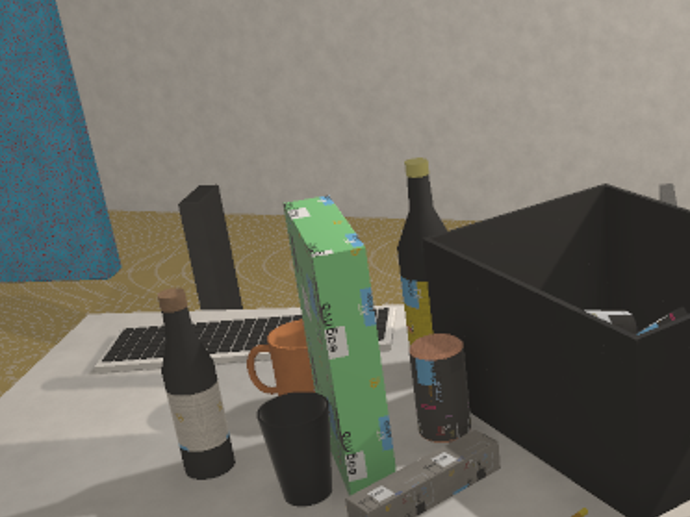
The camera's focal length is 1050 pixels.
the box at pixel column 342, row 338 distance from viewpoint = 1.11 metres
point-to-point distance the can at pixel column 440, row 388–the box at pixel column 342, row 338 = 0.19 metres
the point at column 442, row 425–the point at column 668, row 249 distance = 0.38 metres
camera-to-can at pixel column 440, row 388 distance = 1.25 metres
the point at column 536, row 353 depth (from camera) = 1.15 metres
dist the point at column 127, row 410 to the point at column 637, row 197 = 0.75 metres
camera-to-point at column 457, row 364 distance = 1.24 metres
